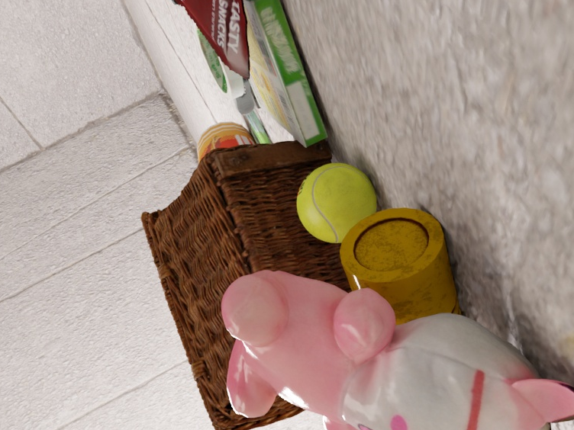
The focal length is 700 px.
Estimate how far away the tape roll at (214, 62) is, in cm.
76.6
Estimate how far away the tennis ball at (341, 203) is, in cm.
57.2
